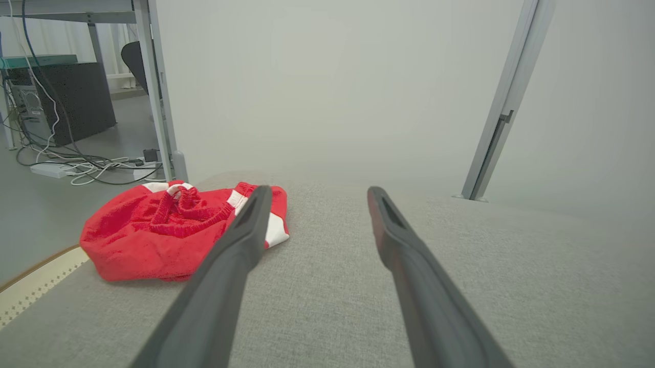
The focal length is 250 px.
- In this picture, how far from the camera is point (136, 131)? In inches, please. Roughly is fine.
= 70
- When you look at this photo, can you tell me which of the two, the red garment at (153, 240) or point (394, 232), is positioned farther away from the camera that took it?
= red garment at (153, 240)
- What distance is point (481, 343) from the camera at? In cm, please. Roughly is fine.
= 5
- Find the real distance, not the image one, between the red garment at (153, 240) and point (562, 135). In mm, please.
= 899
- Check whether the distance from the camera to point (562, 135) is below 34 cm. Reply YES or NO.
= NO
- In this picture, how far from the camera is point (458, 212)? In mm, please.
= 415
